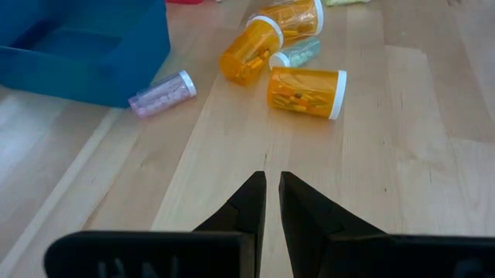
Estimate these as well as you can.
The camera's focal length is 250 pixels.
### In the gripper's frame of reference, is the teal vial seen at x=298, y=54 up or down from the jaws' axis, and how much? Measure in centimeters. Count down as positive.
-5.2

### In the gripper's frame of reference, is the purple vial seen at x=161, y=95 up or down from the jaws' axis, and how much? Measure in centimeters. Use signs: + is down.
-1.5

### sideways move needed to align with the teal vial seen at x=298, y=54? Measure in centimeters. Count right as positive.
+4.2

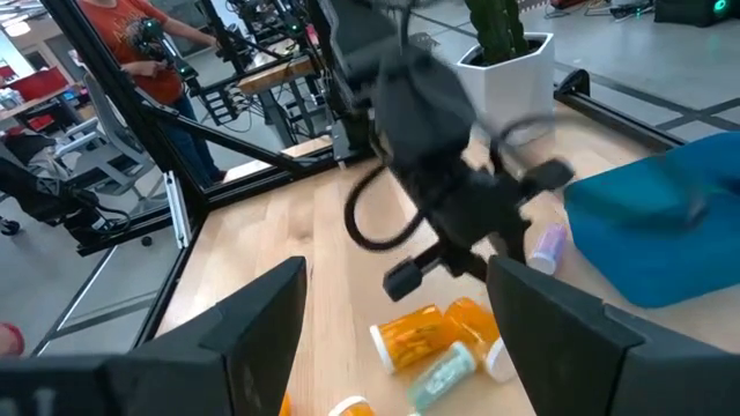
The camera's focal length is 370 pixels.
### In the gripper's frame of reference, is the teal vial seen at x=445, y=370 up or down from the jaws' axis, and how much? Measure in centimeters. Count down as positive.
+19.0

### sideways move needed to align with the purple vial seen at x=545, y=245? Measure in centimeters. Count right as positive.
+17.7

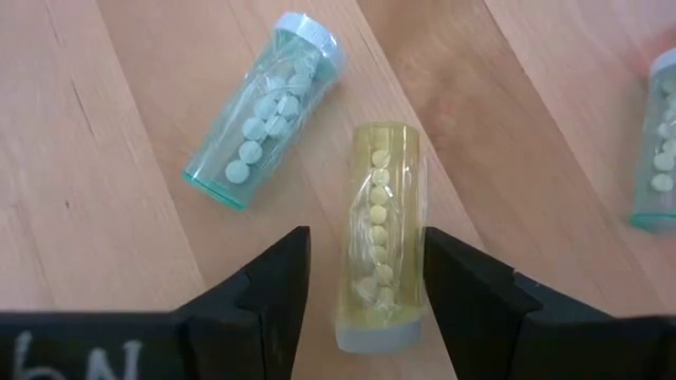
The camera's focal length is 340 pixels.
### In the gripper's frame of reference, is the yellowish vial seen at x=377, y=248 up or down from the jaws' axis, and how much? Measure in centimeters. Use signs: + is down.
+0.2

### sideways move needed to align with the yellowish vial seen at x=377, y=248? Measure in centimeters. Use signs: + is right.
+0.2

